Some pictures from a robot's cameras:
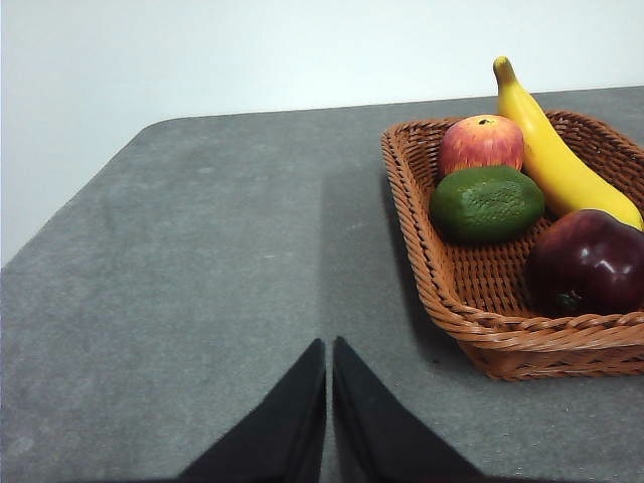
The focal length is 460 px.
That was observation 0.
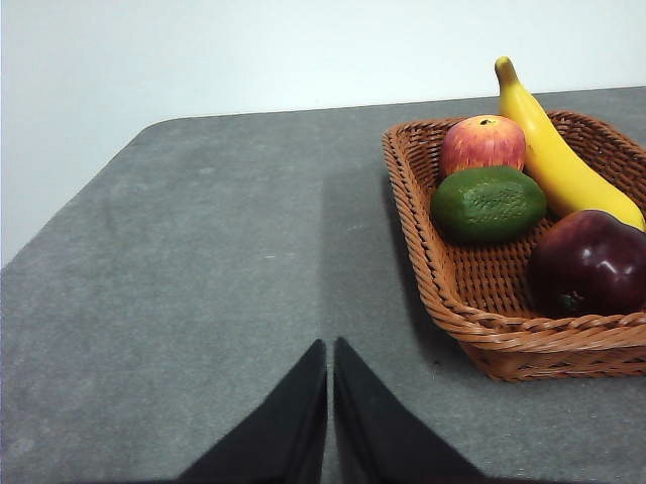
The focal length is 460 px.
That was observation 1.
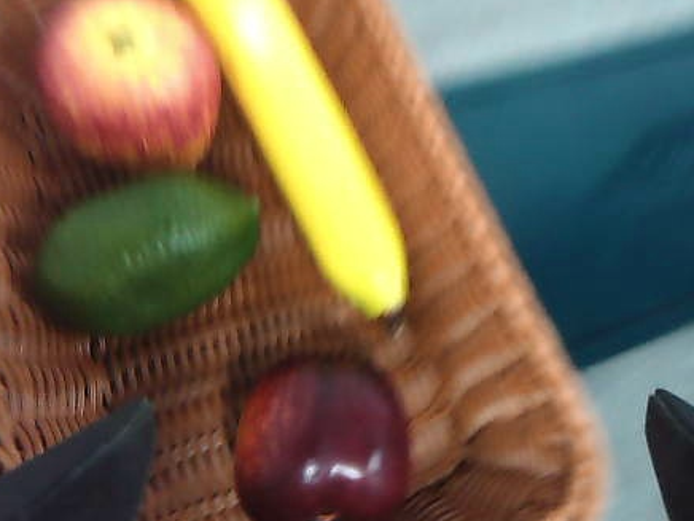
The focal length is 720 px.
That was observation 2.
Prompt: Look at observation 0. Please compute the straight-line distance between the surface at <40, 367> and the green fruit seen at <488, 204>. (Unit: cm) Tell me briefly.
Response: It comes to 30.8 cm.

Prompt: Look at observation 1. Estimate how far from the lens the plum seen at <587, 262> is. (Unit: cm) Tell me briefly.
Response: Around 24.4 cm.

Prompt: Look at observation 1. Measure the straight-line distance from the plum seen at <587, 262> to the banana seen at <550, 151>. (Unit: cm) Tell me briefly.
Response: That's roughly 15.8 cm.

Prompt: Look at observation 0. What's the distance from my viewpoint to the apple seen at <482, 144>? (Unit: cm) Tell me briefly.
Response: Around 36.2 cm.

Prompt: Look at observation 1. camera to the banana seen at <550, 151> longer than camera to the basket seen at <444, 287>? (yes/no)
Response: yes

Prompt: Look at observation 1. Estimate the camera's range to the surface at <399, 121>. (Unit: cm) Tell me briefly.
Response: Somewhere near 64.0 cm.

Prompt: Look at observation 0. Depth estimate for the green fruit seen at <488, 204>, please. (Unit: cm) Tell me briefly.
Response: That's 31.6 cm.

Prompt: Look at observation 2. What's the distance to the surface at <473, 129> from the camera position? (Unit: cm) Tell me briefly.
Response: The camera is 37.7 cm from the surface at <473, 129>.

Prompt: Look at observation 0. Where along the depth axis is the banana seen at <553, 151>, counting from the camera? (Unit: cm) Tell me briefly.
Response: Roughly 37.1 cm.

